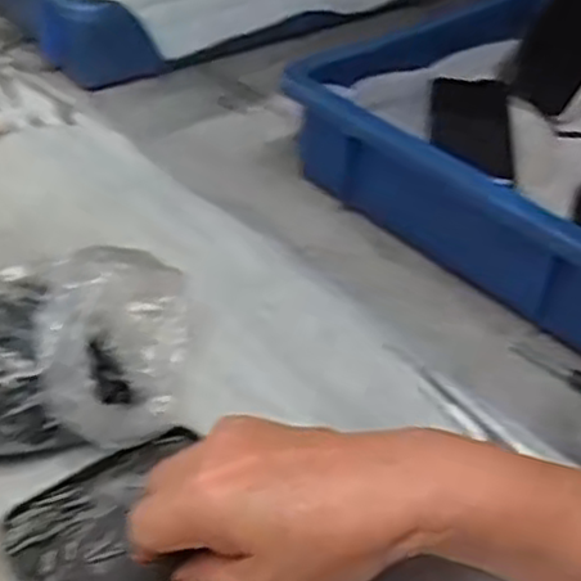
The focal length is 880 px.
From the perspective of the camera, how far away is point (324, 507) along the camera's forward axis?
1.001 feet

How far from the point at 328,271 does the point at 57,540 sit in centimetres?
23.0

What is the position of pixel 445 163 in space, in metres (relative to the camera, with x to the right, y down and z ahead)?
(0.084, -0.069, 0.487)

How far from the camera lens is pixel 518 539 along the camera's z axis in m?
0.315

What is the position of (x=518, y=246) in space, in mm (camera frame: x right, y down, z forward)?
(118, -23, 468)

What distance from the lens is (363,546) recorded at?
12.12 inches

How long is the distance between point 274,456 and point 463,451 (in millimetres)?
70

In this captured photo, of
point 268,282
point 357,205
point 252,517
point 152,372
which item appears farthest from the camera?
point 357,205

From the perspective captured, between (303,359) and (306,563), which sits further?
(303,359)

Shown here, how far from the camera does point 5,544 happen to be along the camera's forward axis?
35.5cm

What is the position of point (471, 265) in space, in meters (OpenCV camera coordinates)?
(0.102, -0.014, 0.509)

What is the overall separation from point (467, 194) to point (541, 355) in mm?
96

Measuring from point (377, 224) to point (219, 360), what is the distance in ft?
0.562

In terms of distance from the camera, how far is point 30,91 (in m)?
0.635

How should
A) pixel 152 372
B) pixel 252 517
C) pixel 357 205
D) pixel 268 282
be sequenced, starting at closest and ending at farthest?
1. pixel 252 517
2. pixel 152 372
3. pixel 268 282
4. pixel 357 205

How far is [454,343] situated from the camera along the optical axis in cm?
49.2

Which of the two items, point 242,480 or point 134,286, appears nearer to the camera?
point 242,480

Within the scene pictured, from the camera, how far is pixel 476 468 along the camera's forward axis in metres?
0.319

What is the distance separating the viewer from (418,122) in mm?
621

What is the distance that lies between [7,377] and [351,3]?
42.9 centimetres

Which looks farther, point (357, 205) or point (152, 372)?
point (357, 205)

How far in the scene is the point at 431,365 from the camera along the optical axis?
0.471 m

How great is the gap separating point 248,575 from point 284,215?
0.953ft
